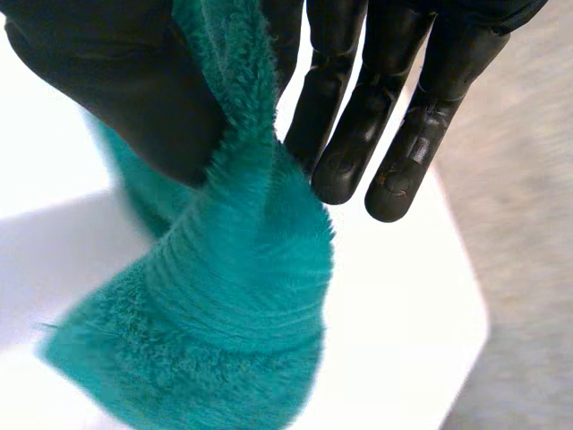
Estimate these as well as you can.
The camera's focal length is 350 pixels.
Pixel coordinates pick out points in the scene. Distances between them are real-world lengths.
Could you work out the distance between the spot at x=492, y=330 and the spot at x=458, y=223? 22.8 cm
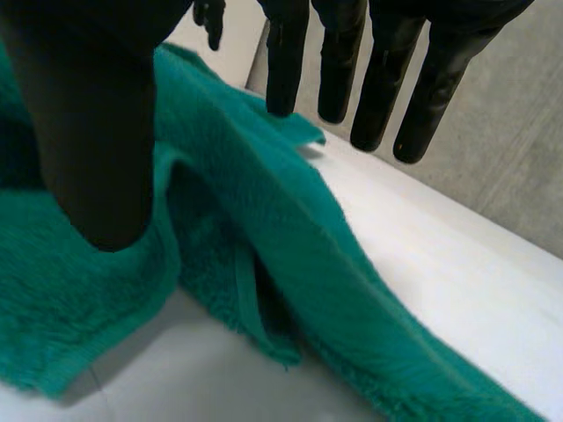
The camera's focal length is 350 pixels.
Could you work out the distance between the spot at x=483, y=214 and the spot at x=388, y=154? 18.0 cm
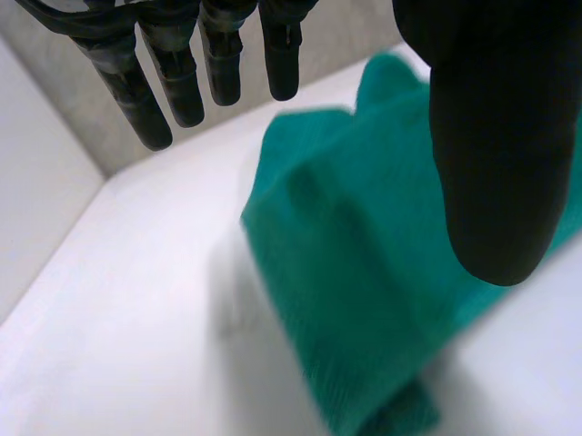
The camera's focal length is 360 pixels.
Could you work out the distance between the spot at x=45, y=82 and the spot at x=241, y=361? 68.3 cm
